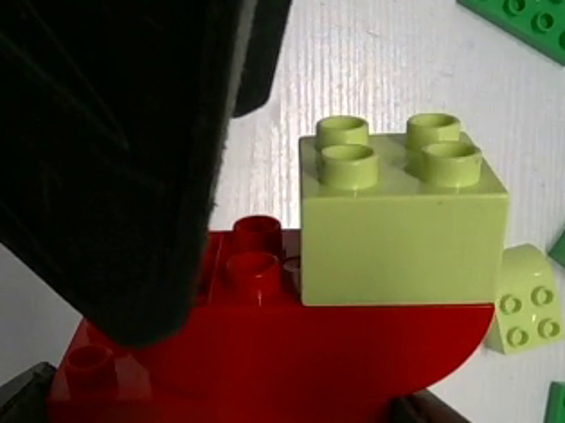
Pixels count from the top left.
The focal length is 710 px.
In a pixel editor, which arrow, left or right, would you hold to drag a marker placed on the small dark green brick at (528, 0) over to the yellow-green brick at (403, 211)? left
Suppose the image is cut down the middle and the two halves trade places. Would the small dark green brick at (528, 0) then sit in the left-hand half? yes
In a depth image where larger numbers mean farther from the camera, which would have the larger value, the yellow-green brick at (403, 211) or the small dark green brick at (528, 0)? the small dark green brick
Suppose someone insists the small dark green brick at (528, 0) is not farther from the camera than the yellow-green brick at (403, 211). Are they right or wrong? wrong
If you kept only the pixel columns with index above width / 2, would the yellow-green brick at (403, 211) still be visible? yes
